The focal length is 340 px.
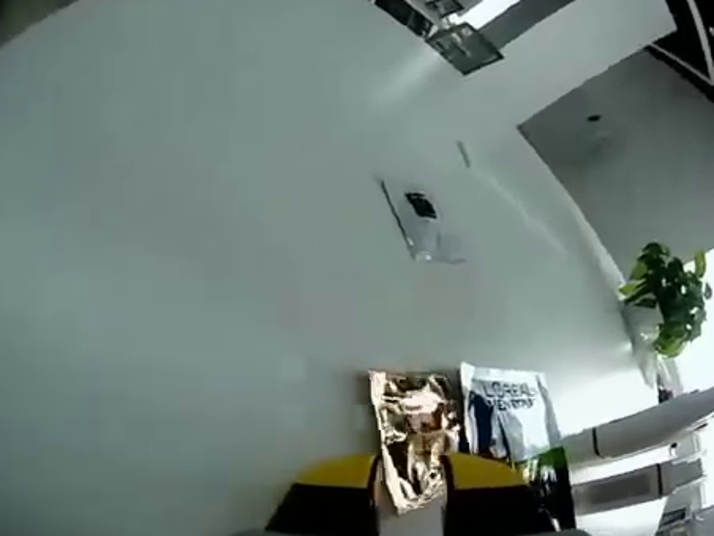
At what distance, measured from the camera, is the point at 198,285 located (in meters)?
0.117

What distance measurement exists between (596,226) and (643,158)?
33.30 inches

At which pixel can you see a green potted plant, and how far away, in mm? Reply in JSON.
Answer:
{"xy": [670, 296], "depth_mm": 652}

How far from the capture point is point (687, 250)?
155.9 cm

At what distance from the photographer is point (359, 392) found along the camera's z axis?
0.443 ft

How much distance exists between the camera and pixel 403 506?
11.3 cm

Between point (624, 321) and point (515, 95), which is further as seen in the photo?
point (515, 95)

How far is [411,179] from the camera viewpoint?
25.8 cm

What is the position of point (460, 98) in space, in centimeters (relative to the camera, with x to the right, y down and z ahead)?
(18.3, -32.9, 56.0)

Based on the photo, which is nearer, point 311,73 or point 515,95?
point 311,73

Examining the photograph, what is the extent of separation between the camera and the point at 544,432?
195mm

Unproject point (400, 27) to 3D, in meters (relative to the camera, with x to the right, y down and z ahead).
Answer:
(0.074, -0.577, 0.643)

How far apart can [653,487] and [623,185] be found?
3043 millimetres

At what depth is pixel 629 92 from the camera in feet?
7.282

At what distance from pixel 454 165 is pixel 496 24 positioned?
9.767 ft

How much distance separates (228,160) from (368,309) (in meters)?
0.104

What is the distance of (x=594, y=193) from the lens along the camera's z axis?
238.8 cm

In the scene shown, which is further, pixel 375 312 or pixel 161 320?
pixel 375 312
